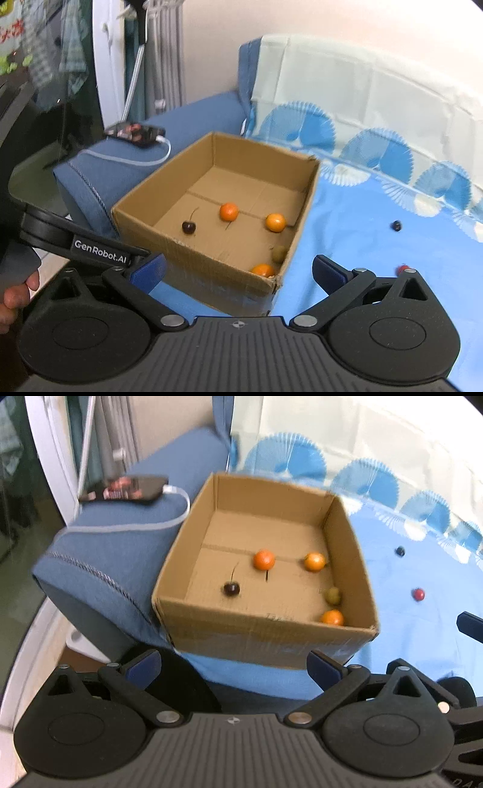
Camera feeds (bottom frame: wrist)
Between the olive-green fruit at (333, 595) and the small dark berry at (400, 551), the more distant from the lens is the small dark berry.
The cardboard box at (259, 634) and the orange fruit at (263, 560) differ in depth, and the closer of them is the cardboard box.
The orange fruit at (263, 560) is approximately 0.040 m in width.
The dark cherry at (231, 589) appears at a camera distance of 0.355 m.
